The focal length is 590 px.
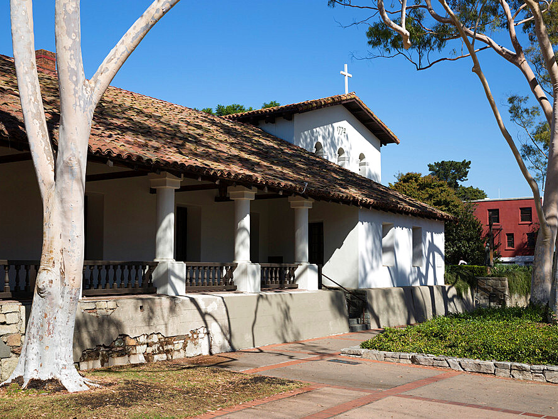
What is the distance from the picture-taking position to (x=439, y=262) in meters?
22.1

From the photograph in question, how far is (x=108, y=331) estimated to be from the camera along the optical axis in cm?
952

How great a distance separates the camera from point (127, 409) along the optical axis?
6672mm

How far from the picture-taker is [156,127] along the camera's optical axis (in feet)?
44.9

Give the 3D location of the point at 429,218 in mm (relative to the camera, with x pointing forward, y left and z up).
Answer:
(20993, -5304, -333)

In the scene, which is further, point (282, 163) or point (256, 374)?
point (282, 163)

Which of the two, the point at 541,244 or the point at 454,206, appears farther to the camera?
the point at 454,206

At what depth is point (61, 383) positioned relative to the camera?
7440 mm

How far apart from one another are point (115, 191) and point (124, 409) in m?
7.49

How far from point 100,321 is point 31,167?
4094 millimetres

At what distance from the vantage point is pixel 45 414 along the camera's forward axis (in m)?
6.29

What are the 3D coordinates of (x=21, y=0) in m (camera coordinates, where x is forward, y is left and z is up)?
(7.96, 3.51, 2.84)

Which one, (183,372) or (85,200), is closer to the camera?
(183,372)

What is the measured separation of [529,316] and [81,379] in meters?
9.97

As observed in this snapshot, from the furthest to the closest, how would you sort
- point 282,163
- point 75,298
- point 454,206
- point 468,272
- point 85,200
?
point 454,206
point 468,272
point 282,163
point 85,200
point 75,298

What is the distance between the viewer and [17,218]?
1151 cm

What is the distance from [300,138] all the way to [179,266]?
10.2 meters

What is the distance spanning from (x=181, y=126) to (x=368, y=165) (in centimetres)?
1005

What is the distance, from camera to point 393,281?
1886cm

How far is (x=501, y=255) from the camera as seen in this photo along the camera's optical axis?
54.0m

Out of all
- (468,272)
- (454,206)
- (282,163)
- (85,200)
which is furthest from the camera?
(454,206)

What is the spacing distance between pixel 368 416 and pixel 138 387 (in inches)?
123

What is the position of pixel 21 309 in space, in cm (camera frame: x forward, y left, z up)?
(841, 371, -144)
